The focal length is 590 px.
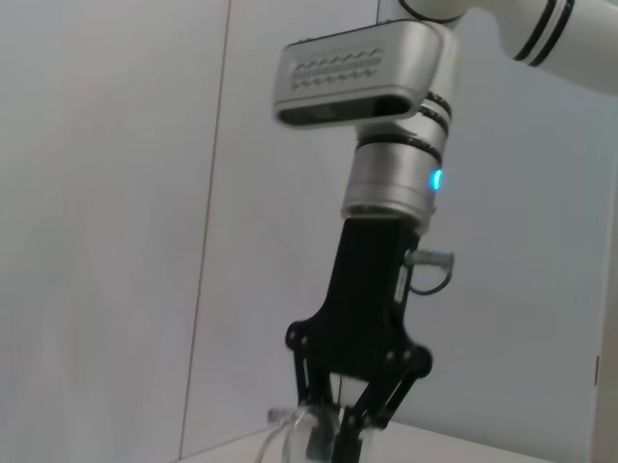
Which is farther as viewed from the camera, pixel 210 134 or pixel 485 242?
pixel 485 242

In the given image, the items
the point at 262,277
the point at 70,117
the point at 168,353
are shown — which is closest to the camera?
the point at 70,117

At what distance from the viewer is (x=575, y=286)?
2.935ft

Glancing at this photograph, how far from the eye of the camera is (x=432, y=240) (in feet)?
3.231

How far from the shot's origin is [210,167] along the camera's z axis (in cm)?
71.6

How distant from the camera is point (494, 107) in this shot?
0.953 meters

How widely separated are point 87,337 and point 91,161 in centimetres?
17.3

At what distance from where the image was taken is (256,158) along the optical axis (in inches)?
31.25

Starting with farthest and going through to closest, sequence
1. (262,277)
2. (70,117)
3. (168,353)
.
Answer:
1. (262,277)
2. (168,353)
3. (70,117)

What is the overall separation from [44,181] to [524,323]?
0.717 metres

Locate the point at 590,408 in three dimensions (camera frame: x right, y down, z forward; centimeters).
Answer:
(42.6, 25.9, 87.8)

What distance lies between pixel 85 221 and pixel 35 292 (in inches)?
3.22

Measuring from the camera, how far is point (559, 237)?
2.977ft

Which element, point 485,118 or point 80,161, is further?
point 485,118

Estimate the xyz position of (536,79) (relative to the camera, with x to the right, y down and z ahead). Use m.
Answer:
(0.365, -0.242, 0.928)

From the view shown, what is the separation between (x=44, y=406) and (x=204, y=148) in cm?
32.9

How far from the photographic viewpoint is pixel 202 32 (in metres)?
0.689

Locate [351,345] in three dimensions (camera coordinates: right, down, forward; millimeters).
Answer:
(29, 66, 346)

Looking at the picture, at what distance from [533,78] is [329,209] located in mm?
378

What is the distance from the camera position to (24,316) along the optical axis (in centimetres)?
52.7

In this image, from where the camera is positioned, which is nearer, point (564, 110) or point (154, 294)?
point (154, 294)

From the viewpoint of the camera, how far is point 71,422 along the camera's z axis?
578mm

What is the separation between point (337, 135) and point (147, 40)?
41.9cm
